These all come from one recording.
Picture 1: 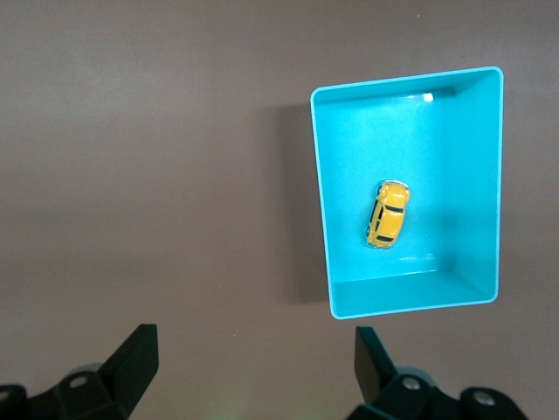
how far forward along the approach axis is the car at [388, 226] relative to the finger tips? Around 36.3 cm to go.
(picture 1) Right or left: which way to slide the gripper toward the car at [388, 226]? Right, no doubt.
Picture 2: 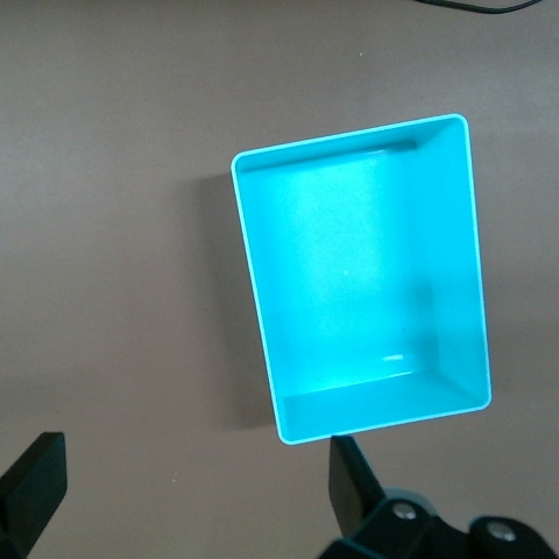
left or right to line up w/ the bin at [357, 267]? Right, as far as I can tell.
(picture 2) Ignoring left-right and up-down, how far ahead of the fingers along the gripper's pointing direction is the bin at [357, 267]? Looks like 41.3 cm.
